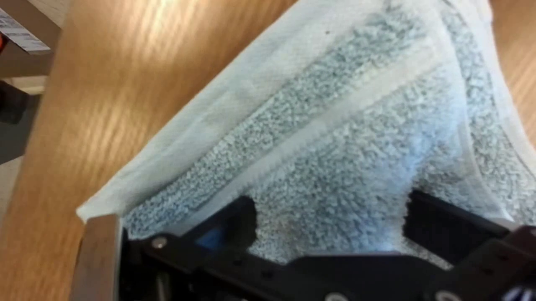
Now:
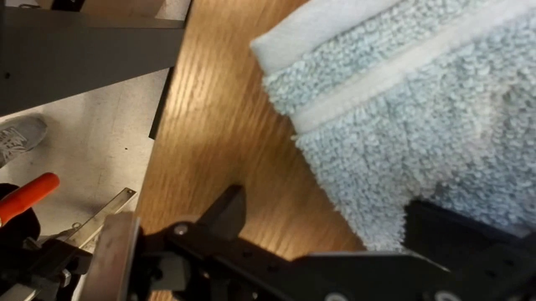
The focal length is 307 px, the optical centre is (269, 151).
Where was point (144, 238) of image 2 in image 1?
on the gripper
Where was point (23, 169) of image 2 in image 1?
out of view
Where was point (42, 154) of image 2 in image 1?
out of view
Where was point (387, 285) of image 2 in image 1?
on the gripper
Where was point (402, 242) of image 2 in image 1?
out of view
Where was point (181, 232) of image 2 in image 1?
on the gripper
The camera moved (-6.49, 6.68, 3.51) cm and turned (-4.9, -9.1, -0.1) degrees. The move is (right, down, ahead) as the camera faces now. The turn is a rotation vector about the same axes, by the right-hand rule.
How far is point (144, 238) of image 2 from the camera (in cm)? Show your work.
Match in image 1: it moves with the camera, so can't triangulate
Depth by eye ≈ 10.4 cm
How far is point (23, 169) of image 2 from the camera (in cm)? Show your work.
Match in image 1: out of view, so can't triangulate
Depth by eye ≈ 104.6 cm
